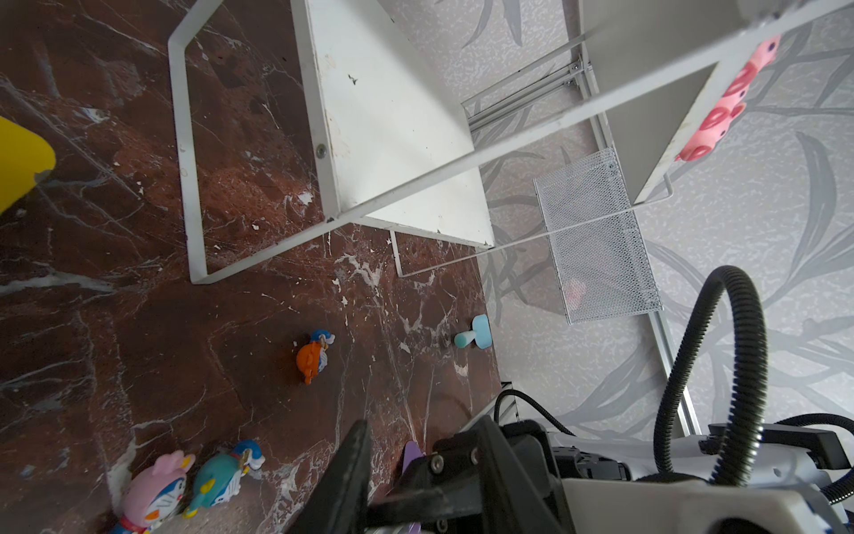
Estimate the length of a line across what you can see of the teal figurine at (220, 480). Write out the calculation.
Real size ≈ 2.9 cm
Edges: (206, 462), (232, 496)
Apparent size = √((232 - 206)² + (496 - 462)²) = 43 px
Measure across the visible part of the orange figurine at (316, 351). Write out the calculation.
Real size ≈ 4.6 cm
Edges: (302, 372), (331, 333)
Apparent size = √((331 - 302)² + (372 - 333)²) = 49 px
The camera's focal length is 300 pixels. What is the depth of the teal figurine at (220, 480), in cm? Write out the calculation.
Distance from the camera = focal length · real size / apparent size = 300 · 2.9 / 43 = 20.2 cm
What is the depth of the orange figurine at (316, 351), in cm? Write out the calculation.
Distance from the camera = focal length · real size / apparent size = 300 · 4.6 / 49 = 28.2 cm
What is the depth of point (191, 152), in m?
0.256
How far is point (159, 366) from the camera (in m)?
0.209
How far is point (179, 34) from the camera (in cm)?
25.7
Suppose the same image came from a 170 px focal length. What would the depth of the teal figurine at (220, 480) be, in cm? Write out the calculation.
Distance from the camera = focal length · real size / apparent size = 170 · 2.9 / 43 = 11.5 cm
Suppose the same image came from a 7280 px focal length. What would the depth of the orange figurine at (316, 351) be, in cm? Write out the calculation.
Distance from the camera = focal length · real size / apparent size = 7280 · 4.6 / 49 = 683.4 cm
